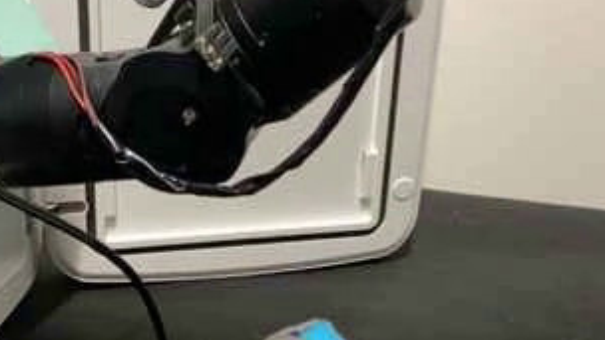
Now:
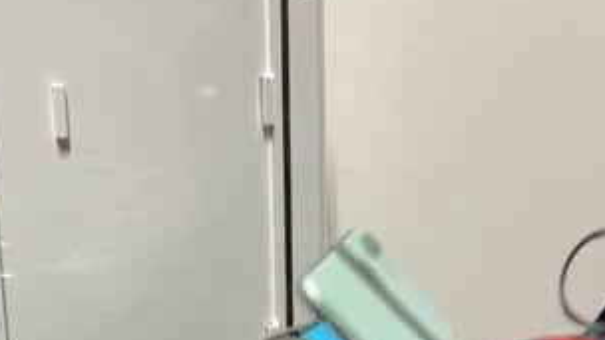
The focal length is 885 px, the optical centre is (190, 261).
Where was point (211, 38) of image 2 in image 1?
out of view
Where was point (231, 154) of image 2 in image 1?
out of view
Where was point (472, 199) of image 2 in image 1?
[593, 30]
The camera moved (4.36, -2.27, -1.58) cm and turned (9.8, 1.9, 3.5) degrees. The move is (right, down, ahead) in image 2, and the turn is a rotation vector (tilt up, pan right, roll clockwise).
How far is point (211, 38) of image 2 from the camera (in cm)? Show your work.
In image 1: out of view, so can't triangulate
Depth ≈ 57.3 cm
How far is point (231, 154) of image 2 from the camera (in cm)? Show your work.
In image 1: out of view, so can't triangulate
Depth ≈ 59.3 cm
